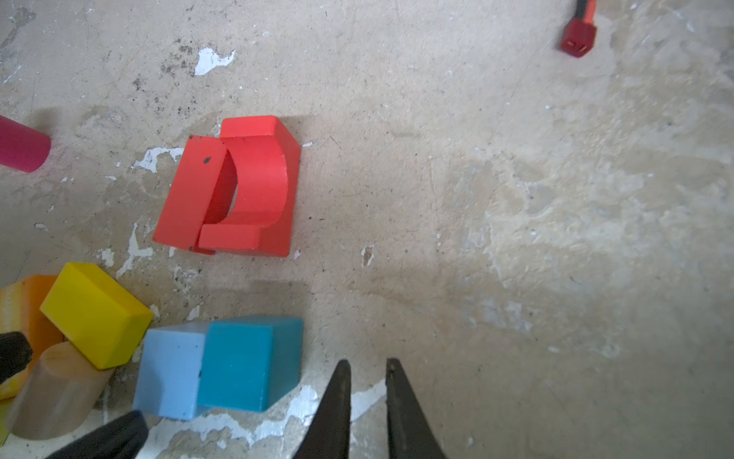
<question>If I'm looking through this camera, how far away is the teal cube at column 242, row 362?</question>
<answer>Approximately 0.099 metres.</answer>
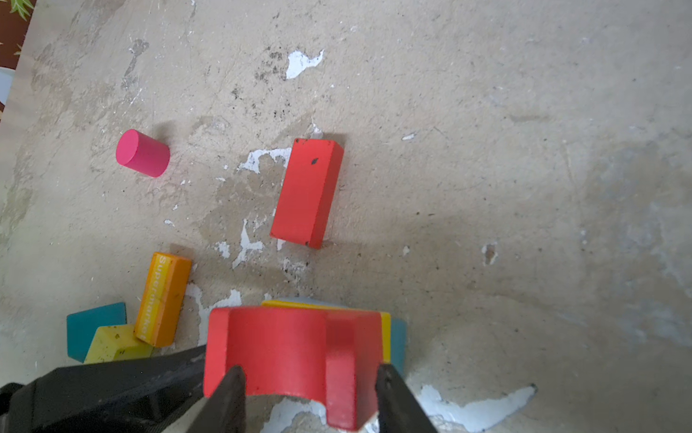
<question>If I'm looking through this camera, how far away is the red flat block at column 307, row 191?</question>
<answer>Approximately 0.182 metres.</answer>
